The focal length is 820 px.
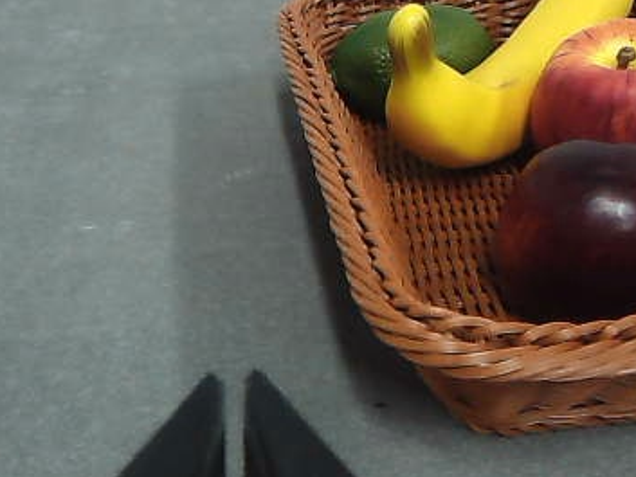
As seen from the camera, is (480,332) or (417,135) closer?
(480,332)

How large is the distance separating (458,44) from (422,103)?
8.5 centimetres

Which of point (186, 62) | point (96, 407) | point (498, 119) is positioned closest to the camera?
point (96, 407)

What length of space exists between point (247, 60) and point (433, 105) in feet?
0.732

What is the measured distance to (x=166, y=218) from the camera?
37.2 centimetres

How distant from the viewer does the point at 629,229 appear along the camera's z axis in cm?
26.1

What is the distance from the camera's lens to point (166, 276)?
33.7 cm

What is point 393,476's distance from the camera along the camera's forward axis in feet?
0.846

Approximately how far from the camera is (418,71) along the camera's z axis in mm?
320

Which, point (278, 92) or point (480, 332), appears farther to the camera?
point (278, 92)

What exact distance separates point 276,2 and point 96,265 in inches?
13.30

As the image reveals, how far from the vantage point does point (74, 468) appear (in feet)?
0.843

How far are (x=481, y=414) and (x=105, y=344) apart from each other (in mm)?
138

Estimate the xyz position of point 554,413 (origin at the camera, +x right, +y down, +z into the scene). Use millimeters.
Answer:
(69, 51, 254)

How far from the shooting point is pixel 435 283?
1.054ft

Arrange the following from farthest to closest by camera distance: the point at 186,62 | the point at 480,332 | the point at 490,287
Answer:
the point at 186,62
the point at 490,287
the point at 480,332

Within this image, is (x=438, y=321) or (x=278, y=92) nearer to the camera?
(x=438, y=321)

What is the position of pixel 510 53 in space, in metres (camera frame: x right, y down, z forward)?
(0.088, -0.086, 0.384)

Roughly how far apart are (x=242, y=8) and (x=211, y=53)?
9.1 cm

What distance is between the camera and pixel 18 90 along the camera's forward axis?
48.5cm

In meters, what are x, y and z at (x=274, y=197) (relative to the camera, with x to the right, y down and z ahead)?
(-0.020, -0.020, 0.387)

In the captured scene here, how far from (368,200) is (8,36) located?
399 millimetres

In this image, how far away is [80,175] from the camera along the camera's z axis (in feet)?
1.324
